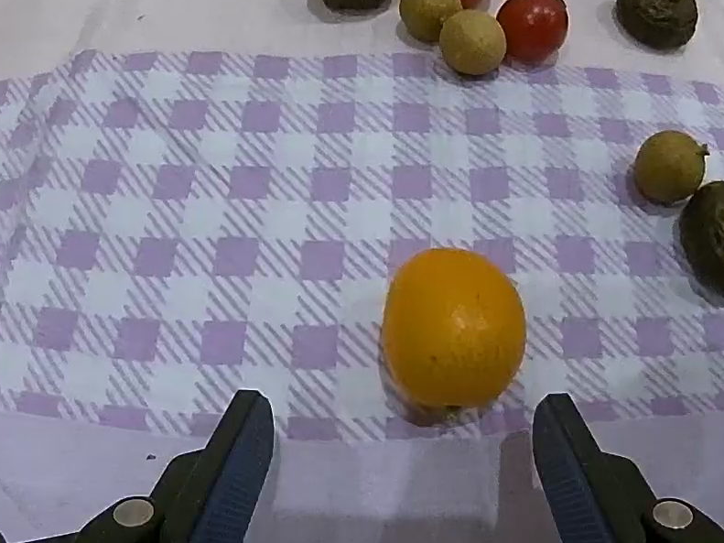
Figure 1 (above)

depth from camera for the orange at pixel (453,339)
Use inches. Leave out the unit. 4.8
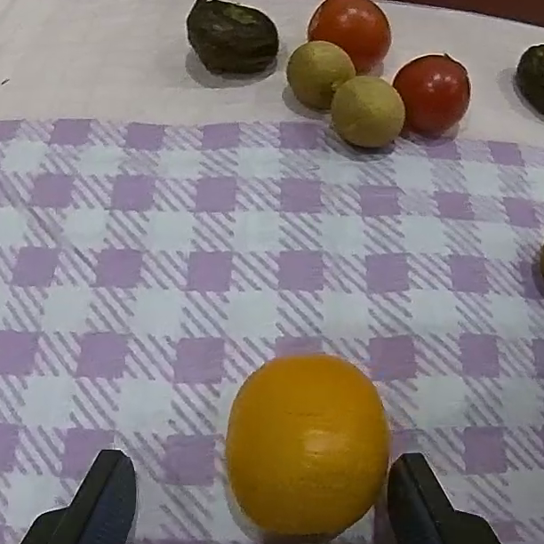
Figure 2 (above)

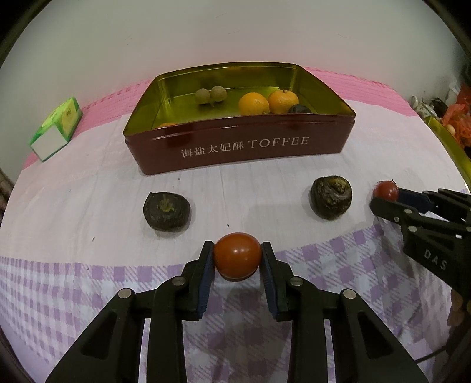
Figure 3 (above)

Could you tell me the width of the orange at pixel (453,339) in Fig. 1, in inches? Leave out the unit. 1.4
